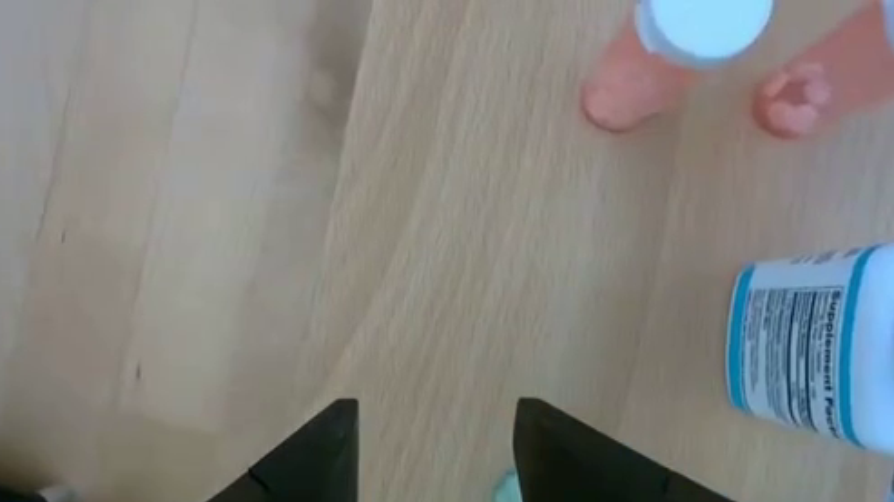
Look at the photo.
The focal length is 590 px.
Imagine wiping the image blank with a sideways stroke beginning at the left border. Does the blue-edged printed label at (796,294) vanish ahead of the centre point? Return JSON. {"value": "no"}
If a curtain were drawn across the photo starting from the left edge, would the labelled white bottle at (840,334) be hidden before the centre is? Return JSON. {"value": "no"}
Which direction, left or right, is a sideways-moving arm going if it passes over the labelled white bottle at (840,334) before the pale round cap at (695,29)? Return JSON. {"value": "left"}
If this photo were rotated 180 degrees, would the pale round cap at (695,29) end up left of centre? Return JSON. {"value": "yes"}
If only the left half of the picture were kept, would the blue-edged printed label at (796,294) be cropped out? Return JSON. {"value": "yes"}
